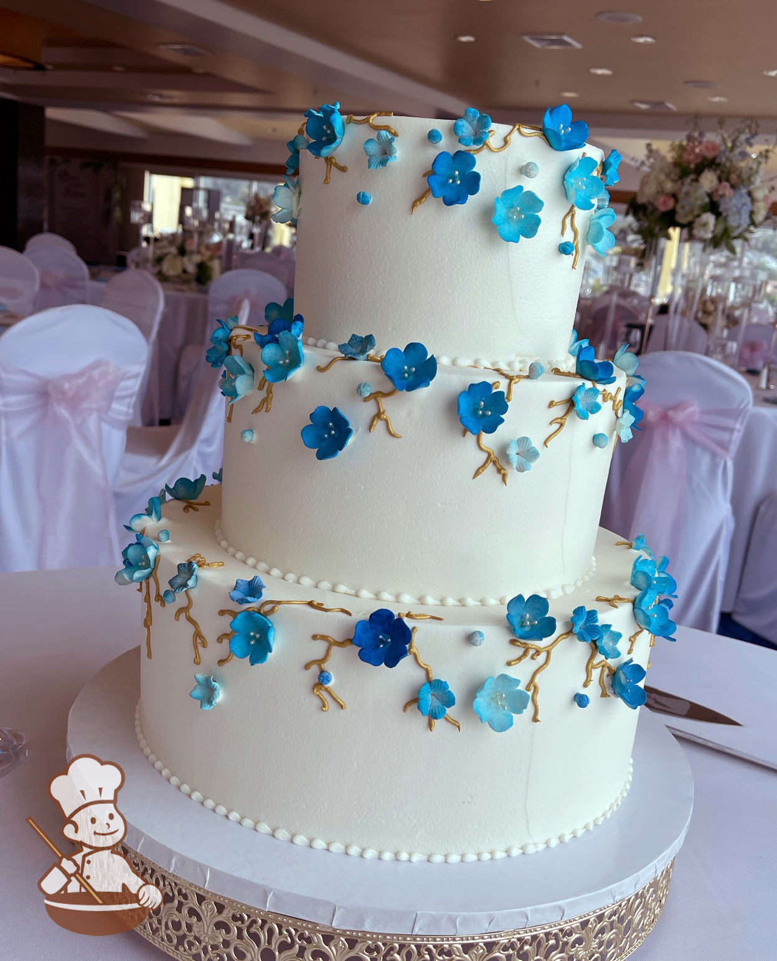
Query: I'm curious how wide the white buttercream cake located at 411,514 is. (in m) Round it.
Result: 0.32 m.
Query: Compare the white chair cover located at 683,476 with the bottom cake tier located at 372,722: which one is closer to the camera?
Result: The bottom cake tier.
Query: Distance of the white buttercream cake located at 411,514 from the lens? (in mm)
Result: 885 mm.
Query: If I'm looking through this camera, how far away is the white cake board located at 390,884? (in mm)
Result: 824 mm.
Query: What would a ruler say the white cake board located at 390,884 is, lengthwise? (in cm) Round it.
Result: 36 cm.
